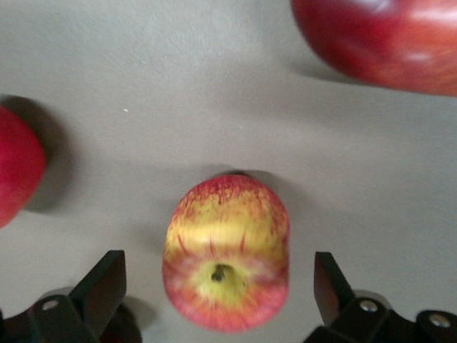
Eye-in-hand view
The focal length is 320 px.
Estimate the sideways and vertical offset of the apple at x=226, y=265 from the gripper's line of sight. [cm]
Right by 0.4 centimetres; up by 0.9 centimetres

